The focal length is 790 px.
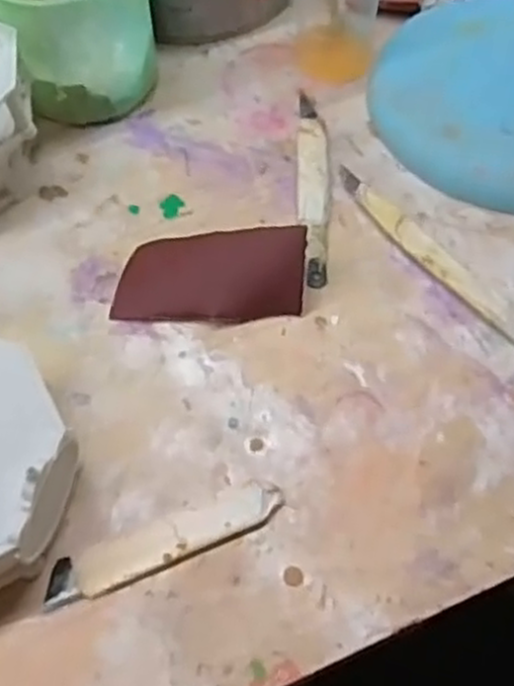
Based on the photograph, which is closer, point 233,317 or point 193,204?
point 233,317

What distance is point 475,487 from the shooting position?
354mm

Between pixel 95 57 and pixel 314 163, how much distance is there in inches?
5.62

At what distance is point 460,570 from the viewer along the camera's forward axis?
1.104 feet

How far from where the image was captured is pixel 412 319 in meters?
0.40

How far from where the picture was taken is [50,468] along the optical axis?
1.061 ft

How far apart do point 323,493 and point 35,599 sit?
0.13 meters

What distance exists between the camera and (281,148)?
0.46m

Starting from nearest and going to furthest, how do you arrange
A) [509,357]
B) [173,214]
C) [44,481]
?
[44,481] → [509,357] → [173,214]

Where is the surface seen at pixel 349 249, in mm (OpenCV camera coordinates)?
(49, -50, 419)

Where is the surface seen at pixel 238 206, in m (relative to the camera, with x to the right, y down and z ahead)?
(-0.010, -0.077, 0.439)

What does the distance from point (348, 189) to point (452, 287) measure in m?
0.08

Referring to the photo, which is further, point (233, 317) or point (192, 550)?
point (233, 317)

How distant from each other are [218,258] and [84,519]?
13.9cm

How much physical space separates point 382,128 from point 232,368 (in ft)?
0.59

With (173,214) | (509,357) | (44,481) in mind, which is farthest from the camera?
(173,214)

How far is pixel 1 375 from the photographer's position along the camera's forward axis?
34.9cm

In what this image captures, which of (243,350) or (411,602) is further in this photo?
(243,350)

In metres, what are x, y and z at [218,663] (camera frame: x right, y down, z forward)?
(-0.015, 0.121, 0.323)

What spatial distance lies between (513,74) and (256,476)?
0.921ft

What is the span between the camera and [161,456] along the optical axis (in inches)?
14.42

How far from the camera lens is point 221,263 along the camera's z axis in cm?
39.8

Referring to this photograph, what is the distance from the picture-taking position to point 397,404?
1.228 feet
